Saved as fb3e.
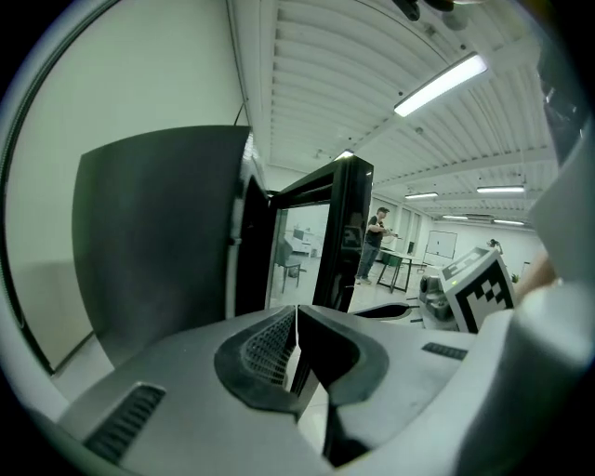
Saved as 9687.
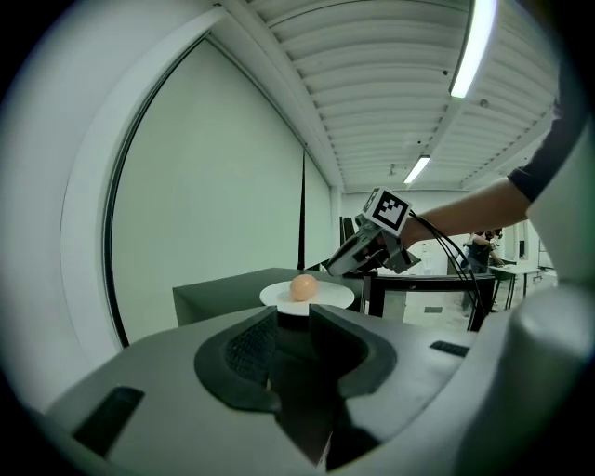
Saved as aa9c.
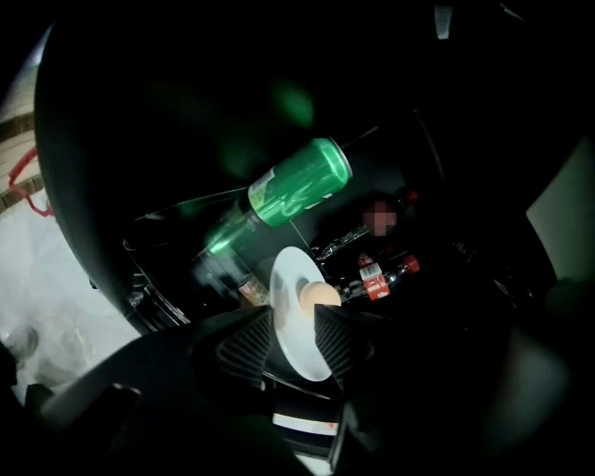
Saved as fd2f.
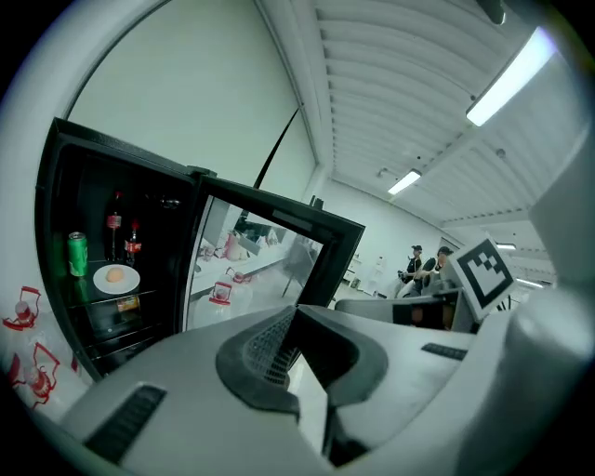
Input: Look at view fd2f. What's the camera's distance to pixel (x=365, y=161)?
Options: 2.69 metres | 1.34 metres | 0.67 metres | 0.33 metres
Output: 2.69 metres
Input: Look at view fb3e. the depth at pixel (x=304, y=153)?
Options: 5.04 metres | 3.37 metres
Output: 3.37 metres
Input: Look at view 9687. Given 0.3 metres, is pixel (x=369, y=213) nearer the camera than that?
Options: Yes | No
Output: Yes
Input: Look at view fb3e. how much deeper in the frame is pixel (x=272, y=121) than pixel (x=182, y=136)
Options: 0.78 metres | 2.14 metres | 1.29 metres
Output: 2.14 metres
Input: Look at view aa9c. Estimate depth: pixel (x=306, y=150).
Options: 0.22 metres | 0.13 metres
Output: 0.13 metres
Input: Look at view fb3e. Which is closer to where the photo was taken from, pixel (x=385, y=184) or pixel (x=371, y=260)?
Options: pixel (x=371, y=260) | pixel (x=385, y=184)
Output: pixel (x=371, y=260)
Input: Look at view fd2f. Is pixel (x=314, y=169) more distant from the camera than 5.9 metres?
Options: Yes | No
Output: No
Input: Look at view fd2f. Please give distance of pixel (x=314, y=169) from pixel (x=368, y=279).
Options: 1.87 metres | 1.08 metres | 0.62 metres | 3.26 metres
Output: 3.26 metres
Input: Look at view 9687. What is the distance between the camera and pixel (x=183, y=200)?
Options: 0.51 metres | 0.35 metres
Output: 0.51 metres
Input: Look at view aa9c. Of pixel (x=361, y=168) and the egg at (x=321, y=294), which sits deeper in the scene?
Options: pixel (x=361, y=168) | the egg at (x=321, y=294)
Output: pixel (x=361, y=168)
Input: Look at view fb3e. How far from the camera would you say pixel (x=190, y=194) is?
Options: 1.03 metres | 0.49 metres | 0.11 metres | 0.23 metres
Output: 0.11 metres
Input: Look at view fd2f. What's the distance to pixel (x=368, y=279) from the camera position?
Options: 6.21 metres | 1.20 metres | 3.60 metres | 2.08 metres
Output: 3.60 metres
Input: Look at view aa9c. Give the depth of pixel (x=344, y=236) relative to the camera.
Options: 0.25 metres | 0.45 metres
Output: 0.25 metres
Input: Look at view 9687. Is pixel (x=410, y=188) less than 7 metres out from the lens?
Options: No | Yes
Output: Yes
